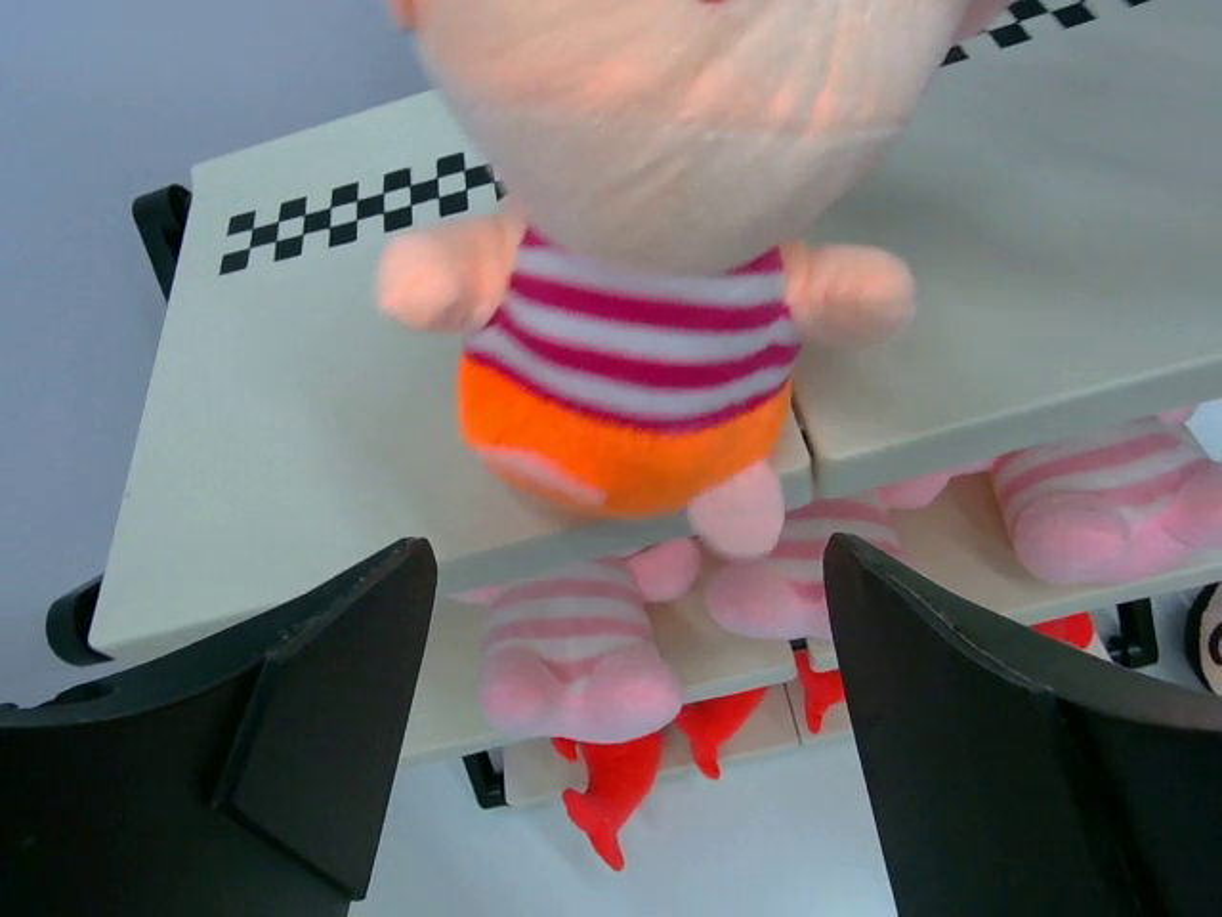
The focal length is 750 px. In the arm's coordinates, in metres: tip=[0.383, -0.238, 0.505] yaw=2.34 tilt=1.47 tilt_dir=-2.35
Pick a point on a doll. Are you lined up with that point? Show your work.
Doll: pixel (638, 297)
Where the gripper would land if it went straight down: (781, 855)
Offset right in the picture ≈ 0.010 m, ignoring height (the point only appears left of the landing spot because of the viewpoint)
Offset up in the picture ≈ 0.038 m
Picture right, in the arm's axes = (cos(yaw), sin(yaw)) = (cos(2.34), sin(2.34)) = (-0.696, 0.718)
Picture up, in the arm's axes = (-sin(yaw), cos(yaw)) = (-0.718, -0.696)
Move = offset right × picture right + offset up × picture up = 0.010 × (-0.696, 0.718) + 0.038 × (-0.718, -0.696) = (-0.034, -0.019) m
Goal = tip + move = (0.383, -0.238) + (-0.034, -0.019) = (0.349, -0.257) m
Distance to move = √((-0.034)² + (-0.019)²) = 0.039 m
Lined up (within 0.02 m)? 0.039 ≥ 0.02, so no
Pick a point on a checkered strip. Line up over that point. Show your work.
Checkered strip: pixel (455, 180)
Where the gripper would land if it went straight down: (781, 855)
Offset right in the picture ≈ -0.085 m
Offset up in the picture ≈ 0.204 m
Picture right, in the arm's axes = (cos(yaw), sin(yaw)) = (cos(2.34), sin(2.34)) = (-0.696, 0.718)
Picture up, in the arm's axes = (-sin(yaw), cos(yaw)) = (-0.718, -0.696)
Move = offset right × picture right + offset up × picture up = -0.085 × (-0.696, 0.718) + 0.204 × (-0.718, -0.696) = (-0.087, -0.203) m
Goal = tip + move = (0.383, -0.238) + (-0.087, -0.203) = (0.296, -0.441) m
Distance to move = √((-0.087)² + (-0.203)²) = 0.221 m
Lined up before moving (within 0.02 m)? 0.221 ≥ 0.02, so no
